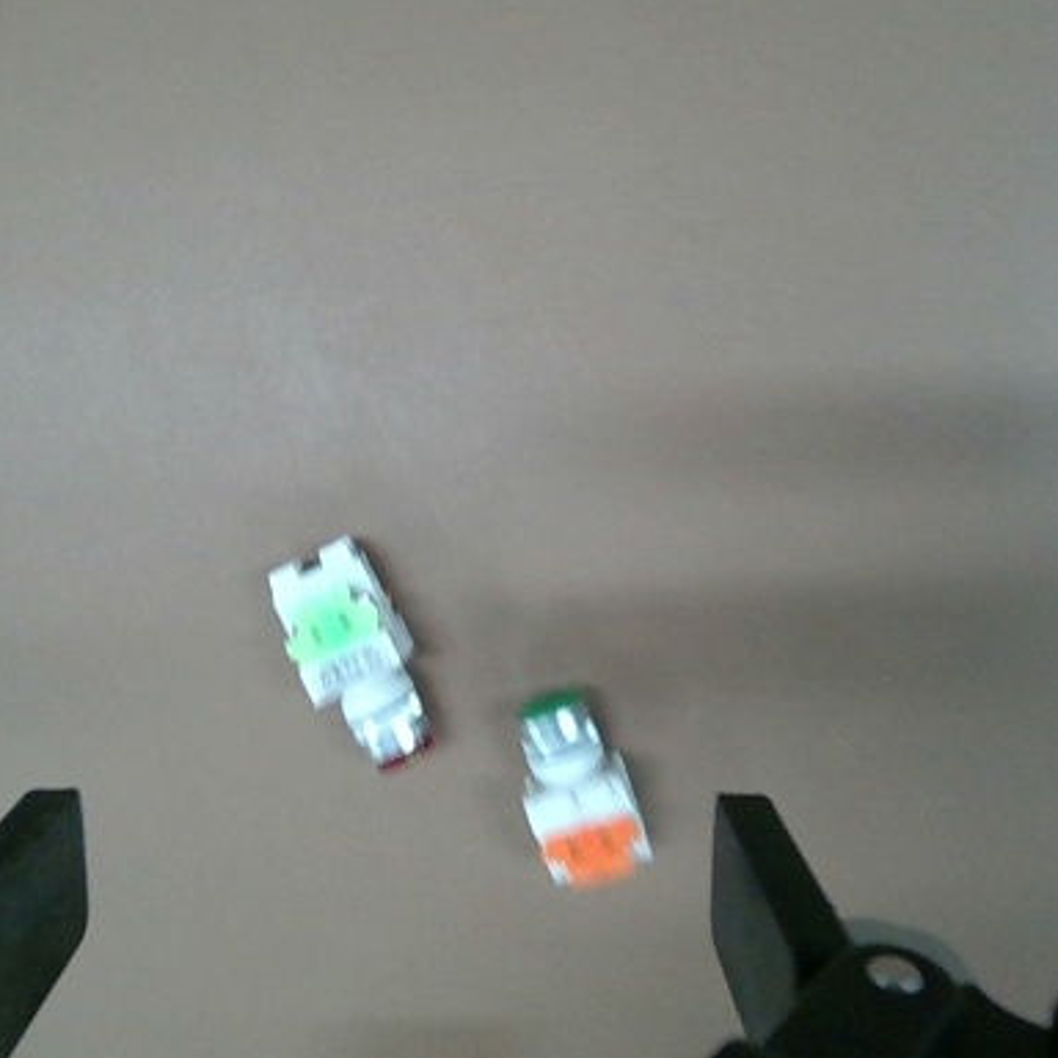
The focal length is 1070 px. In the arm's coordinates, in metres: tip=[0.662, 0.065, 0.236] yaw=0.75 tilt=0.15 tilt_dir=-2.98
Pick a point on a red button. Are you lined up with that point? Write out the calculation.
Red button: at (343, 648)
Spot straight below the gripper: (519, 608)
Error right in the picture: about -0.063 m
Error up in the picture: about -0.012 m
Picture right, in the arm's axes = (cos(yaw), sin(yaw)) = (cos(0.75), sin(0.75)) = (0.732, 0.682)
Picture up, in the arm's axes = (-sin(yaw), cos(yaw)) = (-0.682, 0.732)
Move = error right * picture right + error up * picture up = -0.063 * (0.732, 0.682) + (-0.012) * (-0.682, 0.732) = (-0.038, -0.052) m
Target = tip + move = (0.662, 0.065) + (-0.038, -0.052) = (0.624, 0.013) m
Length of the move = sqrt((-0.038)^2 + (-0.052)^2) = 0.064 m
Lined up (within 0.02 m)? 0.064 >= 0.02, so no
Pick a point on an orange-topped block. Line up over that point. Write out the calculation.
Orange-topped block: at (582, 794)
Spot straight below the gripper: (519, 608)
Error right in the picture: about 0.024 m
Error up in the picture: about -0.064 m
Picture right, in the arm's axes = (cos(yaw), sin(yaw)) = (cos(0.75), sin(0.75)) = (0.732, 0.682)
Picture up, in the arm's axes = (-sin(yaw), cos(yaw)) = (-0.682, 0.732)
Move = error right * picture right + error up * picture up = 0.024 * (0.732, 0.682) + (-0.064) * (-0.682, 0.732) = (0.061, -0.030) m
Target = tip + move = (0.662, 0.065) + (0.061, -0.030) = (0.723, 0.035) m
Length of the move = sqrt(0.061^2 + (-0.030)^2) = 0.068 m
Lined up already (within 0.02 m)? 0.068 >= 0.02, so no
